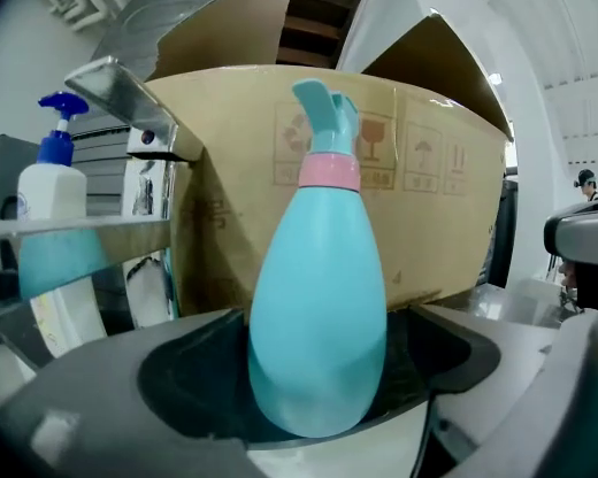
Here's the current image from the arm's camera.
<question>What's the range from the camera to the spot at (250, 179)?</question>
<answer>The distance from the camera to the spot at (250, 179) is 5.4 inches.</answer>
<question>Work out which of the spot at (265, 105) and the spot at (246, 282) is closer to the camera.</question>
<answer>Looking at the spot at (265, 105) and the spot at (246, 282), what sits nearer the lens is the spot at (265, 105).</answer>
<question>The spot at (384, 277) or the spot at (280, 321), which one's closer?</question>
<answer>Looking at the spot at (280, 321) and the spot at (384, 277), the camera sits closer to the spot at (280, 321).</answer>
<question>From the spot at (265, 105), how far is the spot at (229, 301)?</question>
<answer>Going straight from the spot at (265, 105) to the spot at (229, 301) covers 7.2 inches.</answer>
